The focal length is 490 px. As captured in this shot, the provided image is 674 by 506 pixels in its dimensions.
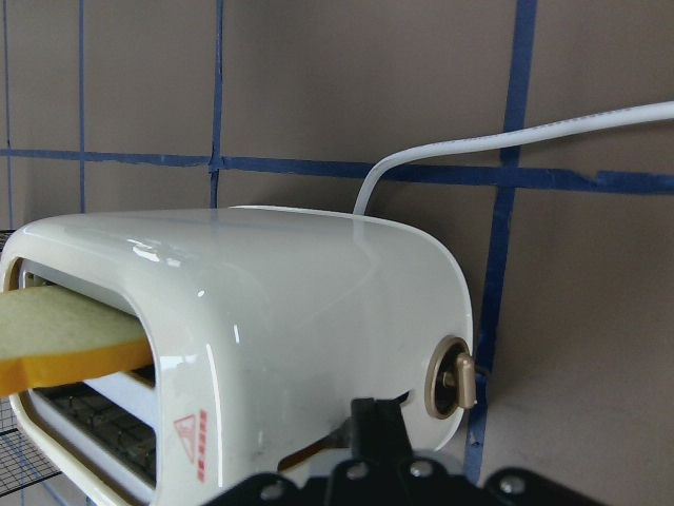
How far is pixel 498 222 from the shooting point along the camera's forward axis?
0.837 ft

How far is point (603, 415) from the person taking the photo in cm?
23.1

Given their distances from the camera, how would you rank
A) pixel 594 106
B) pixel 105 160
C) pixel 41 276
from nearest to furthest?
pixel 594 106 → pixel 41 276 → pixel 105 160

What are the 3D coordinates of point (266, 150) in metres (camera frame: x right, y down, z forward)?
(-0.053, -0.076, 0.361)

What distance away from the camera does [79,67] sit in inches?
21.30

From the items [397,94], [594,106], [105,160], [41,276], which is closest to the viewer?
[594,106]

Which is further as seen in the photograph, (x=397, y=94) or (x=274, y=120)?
(x=274, y=120)

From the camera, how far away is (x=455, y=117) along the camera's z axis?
266mm

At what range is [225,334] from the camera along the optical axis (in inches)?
6.08

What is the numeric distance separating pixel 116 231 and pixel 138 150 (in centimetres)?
30.1

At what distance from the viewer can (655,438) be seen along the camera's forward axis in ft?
0.71

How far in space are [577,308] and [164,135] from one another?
1.209 ft

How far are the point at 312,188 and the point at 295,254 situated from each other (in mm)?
152

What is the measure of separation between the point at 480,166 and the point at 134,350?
0.620 ft

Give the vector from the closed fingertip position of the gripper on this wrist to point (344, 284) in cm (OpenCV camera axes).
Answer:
(-1.0, -4.6, 3.1)

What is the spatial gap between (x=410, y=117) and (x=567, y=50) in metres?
0.09

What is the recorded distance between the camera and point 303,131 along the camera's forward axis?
337mm

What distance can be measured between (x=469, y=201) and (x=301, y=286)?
5.00 inches

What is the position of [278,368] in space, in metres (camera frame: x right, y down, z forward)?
(-0.019, 0.037, 0.156)

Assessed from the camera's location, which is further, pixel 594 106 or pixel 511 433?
pixel 511 433

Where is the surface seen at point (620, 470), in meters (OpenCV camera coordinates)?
(0.132, 0.102, 0.228)

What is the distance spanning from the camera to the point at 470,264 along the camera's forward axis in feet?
0.88

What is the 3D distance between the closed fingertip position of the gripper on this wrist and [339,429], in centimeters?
1.6

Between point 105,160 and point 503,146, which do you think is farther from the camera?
point 105,160

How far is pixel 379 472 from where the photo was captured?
0.374 ft

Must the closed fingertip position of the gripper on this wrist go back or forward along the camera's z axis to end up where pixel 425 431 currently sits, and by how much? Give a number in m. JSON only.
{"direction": "forward", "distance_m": 0.068}

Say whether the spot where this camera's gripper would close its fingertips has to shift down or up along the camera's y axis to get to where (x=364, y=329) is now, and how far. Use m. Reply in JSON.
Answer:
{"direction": "up", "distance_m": 0.028}
